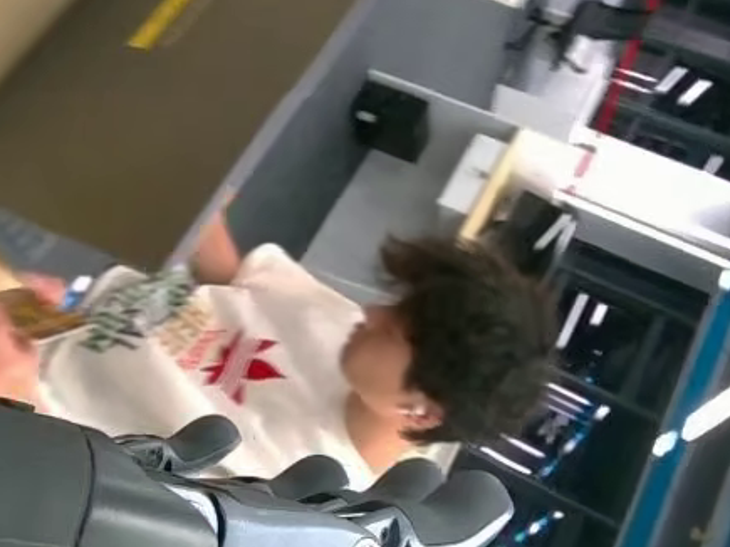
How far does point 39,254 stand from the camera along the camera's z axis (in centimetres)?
63.3

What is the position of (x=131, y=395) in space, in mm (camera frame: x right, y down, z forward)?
(-305, 159, 923)

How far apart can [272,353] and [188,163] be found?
0.63 meters

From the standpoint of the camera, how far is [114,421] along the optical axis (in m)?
0.92

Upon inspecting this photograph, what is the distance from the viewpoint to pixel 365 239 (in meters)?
3.27

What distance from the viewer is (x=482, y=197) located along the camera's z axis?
2937mm

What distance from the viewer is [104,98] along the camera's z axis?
1.546ft

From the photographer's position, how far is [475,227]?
301.1 centimetres

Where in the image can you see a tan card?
(37, 317)

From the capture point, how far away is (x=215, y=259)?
110.8cm

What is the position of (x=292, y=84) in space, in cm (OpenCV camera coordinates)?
(-4.1, -10.7, 41.0)

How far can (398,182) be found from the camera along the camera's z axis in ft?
10.94
